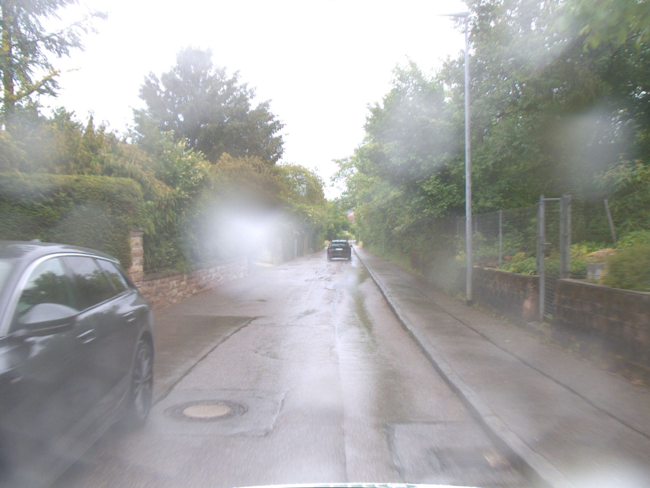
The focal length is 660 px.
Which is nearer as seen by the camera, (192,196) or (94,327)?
(94,327)

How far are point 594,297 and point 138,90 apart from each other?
19706mm

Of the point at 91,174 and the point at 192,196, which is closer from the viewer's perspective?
the point at 91,174

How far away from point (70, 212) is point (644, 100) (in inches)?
544

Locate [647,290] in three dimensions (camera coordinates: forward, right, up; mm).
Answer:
(6624, 3269, -452)

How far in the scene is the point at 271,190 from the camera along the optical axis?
27227 millimetres

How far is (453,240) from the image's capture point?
1771 centimetres

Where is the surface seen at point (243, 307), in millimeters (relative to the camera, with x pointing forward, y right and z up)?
(15461, -1905, -1419)

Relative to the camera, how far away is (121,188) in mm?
12410

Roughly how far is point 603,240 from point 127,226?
9430 millimetres

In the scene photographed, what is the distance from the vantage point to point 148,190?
537 inches

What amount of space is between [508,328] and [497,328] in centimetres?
24

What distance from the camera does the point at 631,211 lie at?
13.3 metres

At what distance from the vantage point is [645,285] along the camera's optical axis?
7.05 meters

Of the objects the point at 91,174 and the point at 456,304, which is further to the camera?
the point at 456,304

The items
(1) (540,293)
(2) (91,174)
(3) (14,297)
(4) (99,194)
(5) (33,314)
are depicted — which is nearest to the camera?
(5) (33,314)

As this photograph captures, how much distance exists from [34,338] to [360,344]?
7.12 meters

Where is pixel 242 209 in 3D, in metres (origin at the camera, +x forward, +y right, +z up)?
(22.27, -2.79, 1.13)

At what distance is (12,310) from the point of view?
414cm

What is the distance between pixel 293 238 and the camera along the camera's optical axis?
162 feet

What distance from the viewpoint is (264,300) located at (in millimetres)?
17163

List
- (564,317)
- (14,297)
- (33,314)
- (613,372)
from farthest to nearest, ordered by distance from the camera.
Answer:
(564,317) > (613,372) > (14,297) > (33,314)

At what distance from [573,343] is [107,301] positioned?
5.92 meters
